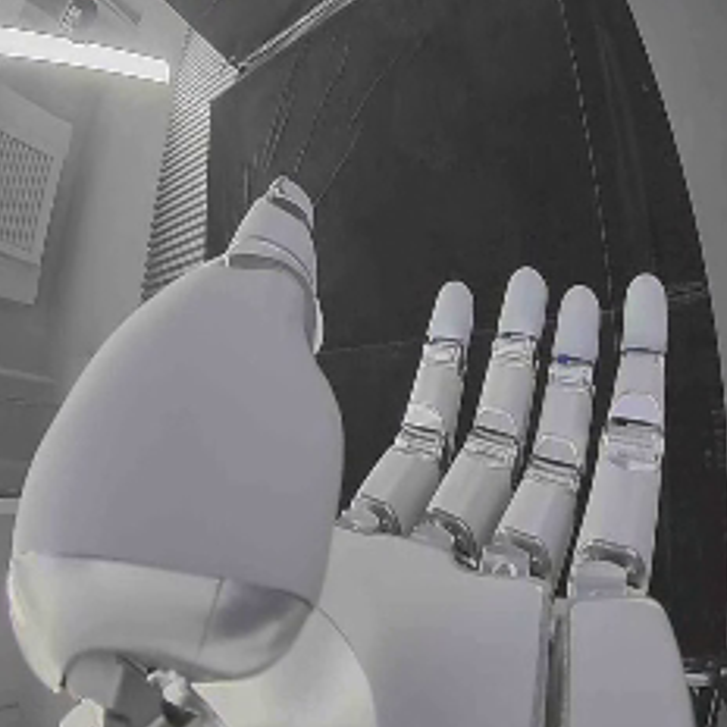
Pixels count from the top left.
Prompt: Is the spot at pixel <164, 227> farther from the camera than the spot at pixel <412, 220>, or is it the other way around?
A: the spot at pixel <164, 227>
B: the spot at pixel <412, 220>
Response: A

Prompt: How much is the distance from the spot at pixel <164, 227> to the spot at pixel <399, 111>?
A: 211.5 cm
B: 462.0 cm
C: 96.8 cm
Response: C

Prompt: From this vantage point, how far off is the spot at pixel <327, 17>?
A: 40.2 cm
B: 101.5 cm
C: 25.3 cm
D: 63.9 cm
Response: B

Prompt: What's the camera's distance to the spot at pixel <399, 111>?
A: 89.1 cm
B: 148.1 cm
Response: A

Prompt: Estimate how far the spot at pixel <327, 17> lies from the spot at pixel <365, 42> in the physical scene.
A: 64.7 cm
B: 33.6 cm
C: 17.4 cm
Response: C

Prompt: Give me the direct distance from the spot at pixel <29, 10> to the spot at pixel <518, 214>.
A: 545.1 cm
B: 277.2 cm
Response: B

